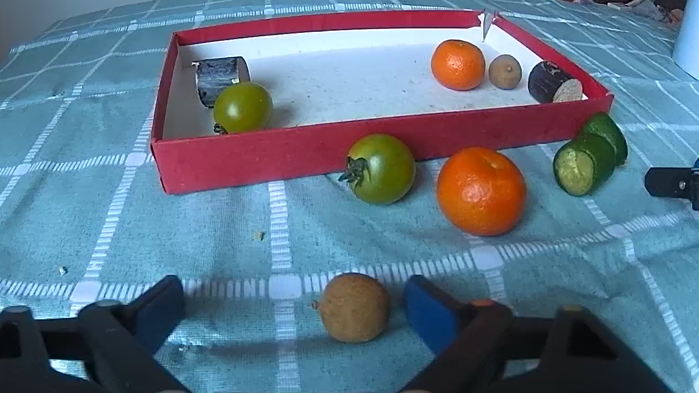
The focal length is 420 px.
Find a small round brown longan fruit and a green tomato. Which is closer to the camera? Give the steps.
Small round brown longan fruit: pixel (355, 314), depth ≈ 13.6 cm
Green tomato: pixel (243, 106), depth ≈ 23.7 cm
Compare the depths: 13.6 < 23.7
Answer: small round brown longan fruit
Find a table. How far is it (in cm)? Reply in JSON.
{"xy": [0, 185], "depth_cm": 23.5}
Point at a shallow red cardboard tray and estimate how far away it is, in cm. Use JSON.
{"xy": [307, 157], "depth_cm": 21.6}
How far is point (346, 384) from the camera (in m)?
0.131
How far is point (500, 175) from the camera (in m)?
0.173
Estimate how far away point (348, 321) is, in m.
0.136
